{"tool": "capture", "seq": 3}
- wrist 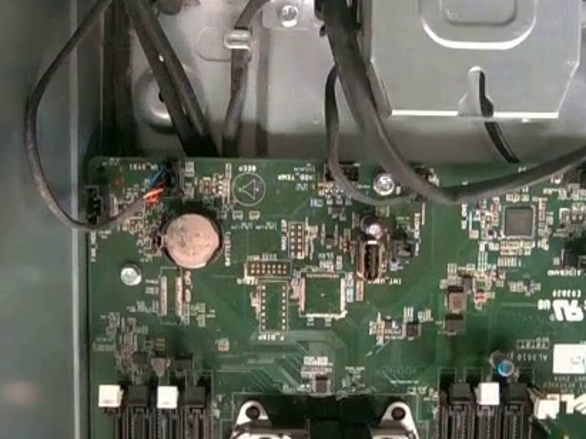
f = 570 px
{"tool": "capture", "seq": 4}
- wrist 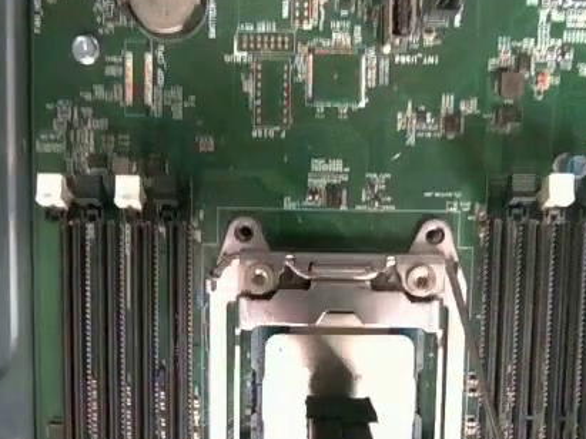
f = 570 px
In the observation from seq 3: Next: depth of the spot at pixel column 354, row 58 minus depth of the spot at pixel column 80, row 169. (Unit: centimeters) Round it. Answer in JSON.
{"value_cm": -7}
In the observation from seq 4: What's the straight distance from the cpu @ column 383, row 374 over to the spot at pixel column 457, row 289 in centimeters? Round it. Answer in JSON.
{"value_cm": 3}
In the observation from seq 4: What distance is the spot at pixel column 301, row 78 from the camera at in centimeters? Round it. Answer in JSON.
{"value_cm": 17}
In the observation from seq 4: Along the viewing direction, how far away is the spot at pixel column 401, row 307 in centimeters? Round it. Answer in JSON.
{"value_cm": 16}
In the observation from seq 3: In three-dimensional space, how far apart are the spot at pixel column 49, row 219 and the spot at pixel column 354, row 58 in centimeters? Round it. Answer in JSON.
{"value_cm": 12}
